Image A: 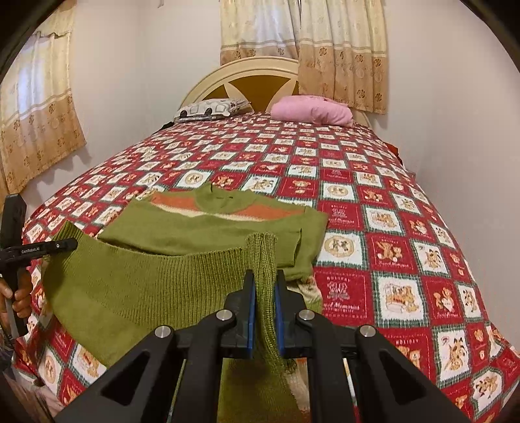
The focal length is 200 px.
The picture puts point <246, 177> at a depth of 0.516 m.
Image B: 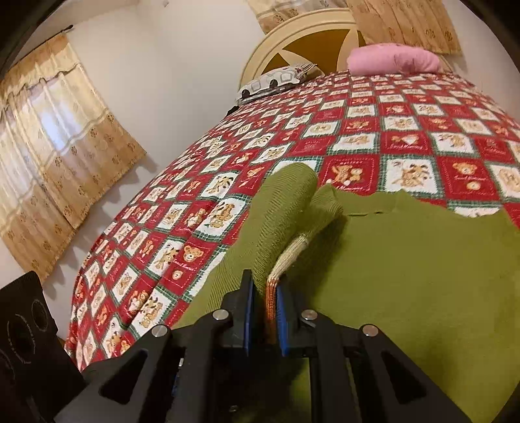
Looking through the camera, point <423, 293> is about 0.109 m away.
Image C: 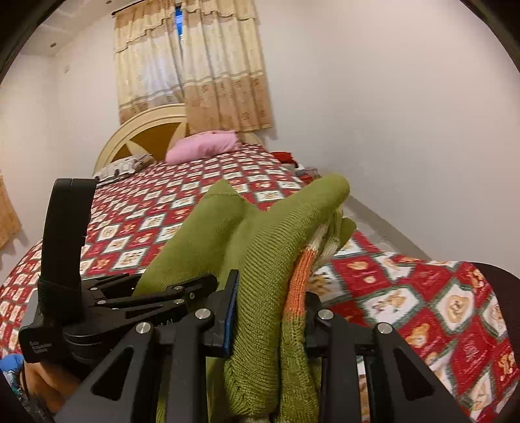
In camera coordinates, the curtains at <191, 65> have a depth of 1.332 m.
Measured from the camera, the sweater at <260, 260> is 0.103 m away.
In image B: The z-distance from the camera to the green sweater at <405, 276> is 0.129 m.
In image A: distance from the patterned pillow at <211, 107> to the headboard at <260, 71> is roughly 0.555 m
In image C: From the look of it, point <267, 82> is 1.607 m from the camera.
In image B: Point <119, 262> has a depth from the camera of 0.419 m.
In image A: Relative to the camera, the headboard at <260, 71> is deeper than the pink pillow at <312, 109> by 0.285 m.
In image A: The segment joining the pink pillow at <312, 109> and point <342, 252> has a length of 1.115 m.
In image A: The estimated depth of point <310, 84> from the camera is 1.330 m.
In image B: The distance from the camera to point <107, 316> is 0.281 m.
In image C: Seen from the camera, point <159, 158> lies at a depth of 1.699 m.
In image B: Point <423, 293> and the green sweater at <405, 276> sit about 0.023 m from each other.
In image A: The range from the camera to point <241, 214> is 0.377 m.
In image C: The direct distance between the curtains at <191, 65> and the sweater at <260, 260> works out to 2.037 m.
